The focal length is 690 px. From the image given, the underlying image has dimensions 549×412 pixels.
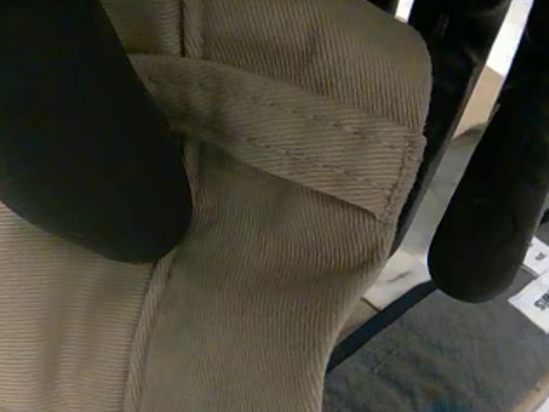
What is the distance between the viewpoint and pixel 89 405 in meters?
0.117

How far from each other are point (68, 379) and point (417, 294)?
5.14 inches

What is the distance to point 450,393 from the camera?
183mm

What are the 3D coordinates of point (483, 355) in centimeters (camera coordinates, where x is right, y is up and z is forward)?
(6.2, -4.4, 19.8)

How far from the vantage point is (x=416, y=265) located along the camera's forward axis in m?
0.233

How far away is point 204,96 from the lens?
0.101 metres

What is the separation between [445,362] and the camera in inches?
7.58

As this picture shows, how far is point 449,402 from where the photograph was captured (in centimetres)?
18.1

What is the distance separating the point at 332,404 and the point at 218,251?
8.5 cm

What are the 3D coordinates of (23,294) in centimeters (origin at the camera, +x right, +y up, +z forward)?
(-4.3, -1.5, 11.6)

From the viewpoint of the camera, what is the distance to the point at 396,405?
17.7 cm

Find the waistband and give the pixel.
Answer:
(287,131)

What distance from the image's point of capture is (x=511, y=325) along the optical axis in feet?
0.694
